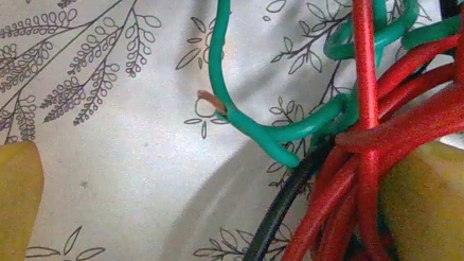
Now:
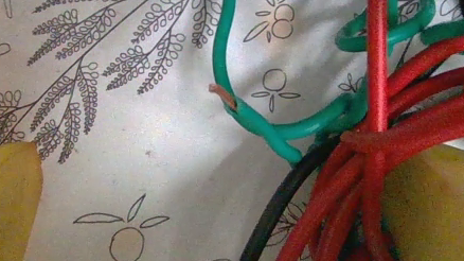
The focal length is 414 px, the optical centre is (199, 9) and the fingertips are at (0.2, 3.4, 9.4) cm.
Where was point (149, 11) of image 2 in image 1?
[85, 42]
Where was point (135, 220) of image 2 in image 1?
[70, 253]
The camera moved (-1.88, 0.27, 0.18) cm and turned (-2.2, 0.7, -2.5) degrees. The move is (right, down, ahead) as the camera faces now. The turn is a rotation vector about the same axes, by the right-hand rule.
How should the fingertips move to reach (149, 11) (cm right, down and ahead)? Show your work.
Match in image 1: (85, 42)
Lens distortion: small
Corrected for the turn = (85, 42) rotated by (2.2, -0.7, 2.5) degrees = (79, 21)
Parallax in x = 79 - 149 = -70 px
Pixels from centre = 79 - 199 = -120 px
Depth = (focal length * move right - pixels from centre * move ahead) / parallax = (414 * (-1.88) - (-120) * 0.18) / (-70) = (-778.32 - (-21.6)) / (-70) = -756.72 / (-70) = 10.8 cm
Right of the camera = (x - centre x) * depth / focal length = (149 - 199) * 10.8 / 414 = -1.3 cm
Down from the camera = (y - centre y) * depth / focal length = (11 - 9) * 10.8 / 414 = 0.1 cm
Offset = (right, down, depth) - fingertips = (-1.3, 0.1, 10.8) - (0.2, 3.4, 9.4) = (-1.5, -3.3, 1.4) cm
Would closing now pinch that exact spot? no
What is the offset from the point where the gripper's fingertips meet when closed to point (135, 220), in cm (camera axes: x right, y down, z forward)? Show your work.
Match in image 1: (70, 253)
Lens distortion: small
Corrected for the turn = (70, 253) rotated by (2.2, -0.7, 2.5) degrees = (57, 227)
Parallax in x = 57 - 135 = -78 px
Pixels from centre = 57 - 199 = -142 px
Depth = (focal length * move right - pixels from centre * move ahead) / parallax = (414 * (-1.88) - (-142) * 0.18) / (-78) = (-778.32 - (-25.56)) / (-78) = -752.76 / (-78) = 9.7 cm
Right of the camera = (x - centre x) * depth / focal length = (135 - 199) * 9.7 / 414 = -1.5 cm
Down from the camera = (y - centre y) * depth / focal length = (220 - 9) * 9.7 / 414 = 4.9 cm
Offset = (right, down, depth) - fingertips = (-1.5, 4.9, 9.7) - (0.2, 3.4, 9.4) = (-1.7, 1.5, 0.3) cm
Would closing now pinch that exact spot? maybe
